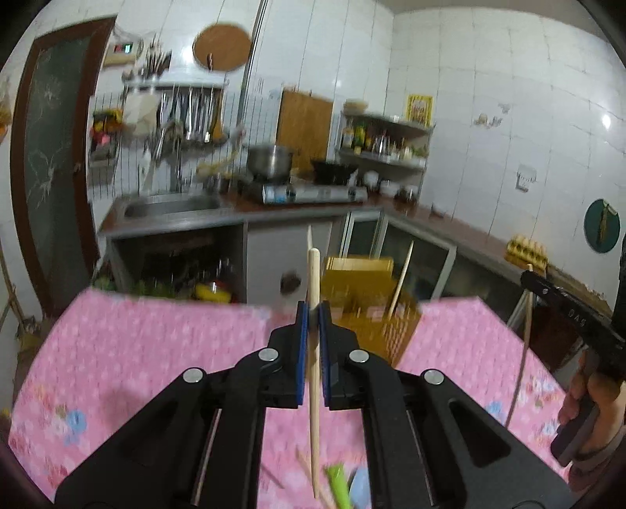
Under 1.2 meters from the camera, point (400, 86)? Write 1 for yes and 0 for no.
0
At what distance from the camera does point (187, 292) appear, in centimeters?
114.7 centimeters
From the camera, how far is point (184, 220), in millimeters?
813 millimeters
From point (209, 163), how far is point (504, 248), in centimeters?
187.8 centimeters
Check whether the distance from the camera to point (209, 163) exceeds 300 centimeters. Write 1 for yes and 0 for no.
0
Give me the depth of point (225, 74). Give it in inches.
42.6 inches
